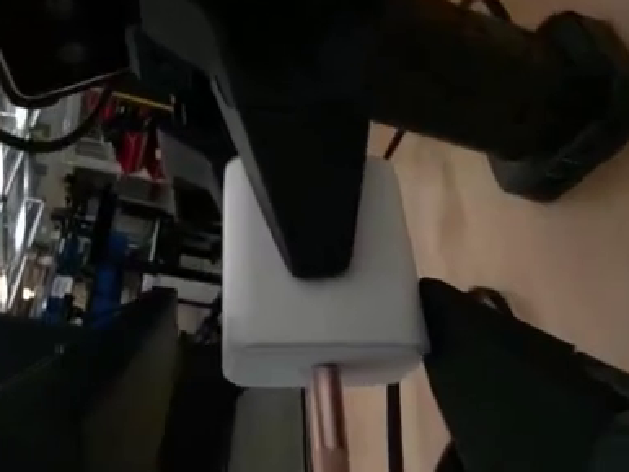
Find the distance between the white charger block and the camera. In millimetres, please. 93 millimetres.
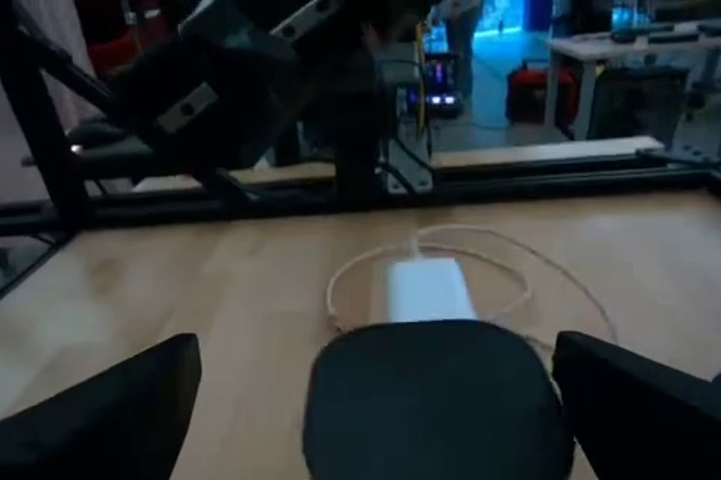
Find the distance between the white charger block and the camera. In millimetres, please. 150 millimetres.
